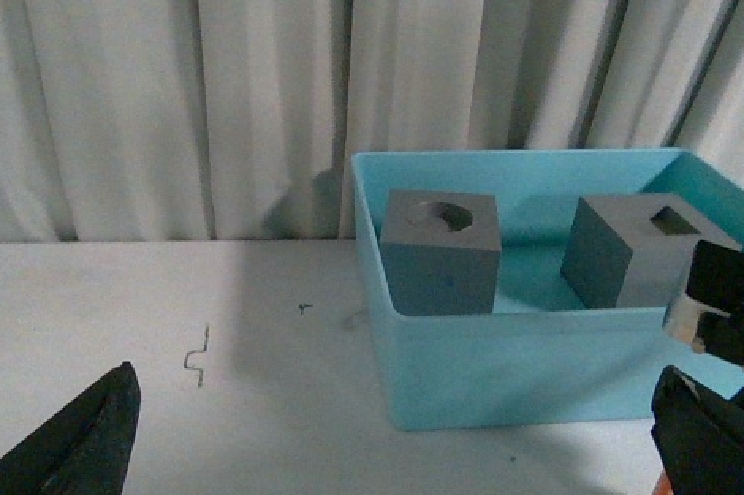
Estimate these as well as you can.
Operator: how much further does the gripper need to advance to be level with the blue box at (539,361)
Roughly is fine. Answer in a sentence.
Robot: The remaining forward travel before the fingers are even with the blue box at (539,361) is 9 in.
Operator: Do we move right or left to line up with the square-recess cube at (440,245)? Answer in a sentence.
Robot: Aligning the TCP with the square-recess cube at (440,245) requires a shift to the right.
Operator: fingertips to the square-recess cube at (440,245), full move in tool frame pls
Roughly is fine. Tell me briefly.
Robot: Move 3 in right, 6 in down and 13 in forward.
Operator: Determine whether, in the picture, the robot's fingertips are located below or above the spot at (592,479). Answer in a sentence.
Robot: The robot's fingertips appear above the spot at (592,479) in the picture.
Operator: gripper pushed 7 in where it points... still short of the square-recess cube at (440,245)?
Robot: yes
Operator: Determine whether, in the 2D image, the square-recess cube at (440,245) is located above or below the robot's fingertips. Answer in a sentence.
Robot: In the 2D image, the square-recess cube at (440,245) is above the robot's fingertips.
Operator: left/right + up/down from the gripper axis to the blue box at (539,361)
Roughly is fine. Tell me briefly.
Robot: Move the gripper 5 in right and 7 in down.
